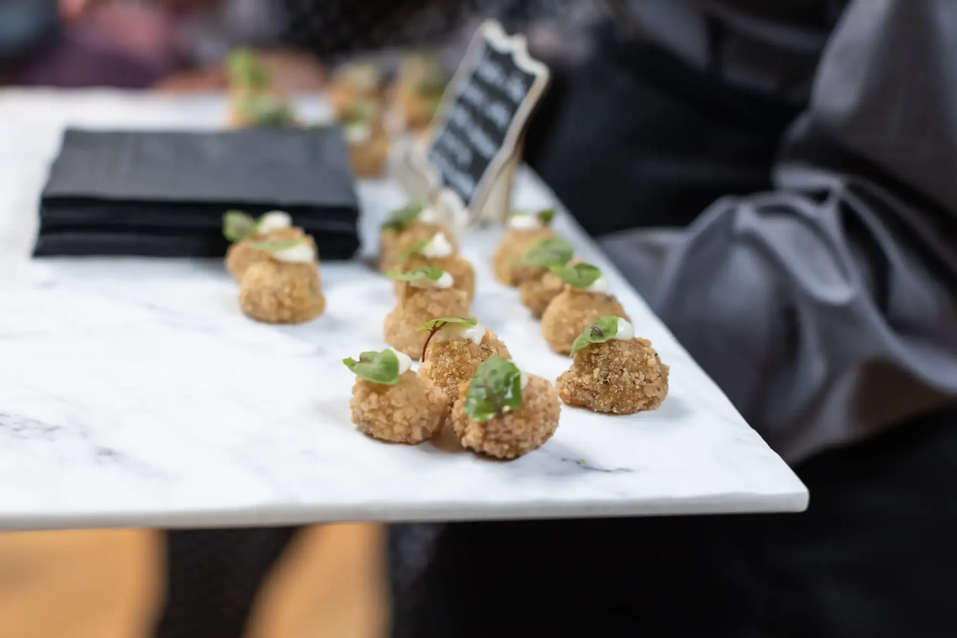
Of the chalkboard menu card at (483, 124) and the green herb leaf garnish at (494, 390), the one with the larger depth is the chalkboard menu card.
Of the black folded napkin at (192, 190) and the golden brown croquette at (511, 423), the one with the larger depth is the black folded napkin.
Of the spot at (270, 315) and the spot at (801, 14), the one with the larger depth is the spot at (801, 14).
Of the breaded croquette at (615, 375) and the spot at (539, 44), the one with the larger depth is the spot at (539, 44).
The depth of the spot at (246, 542) is 66.3 cm.
Going straight from the green herb leaf garnish at (494, 390) to the chalkboard menu card at (483, 124) covers 24.1 cm.
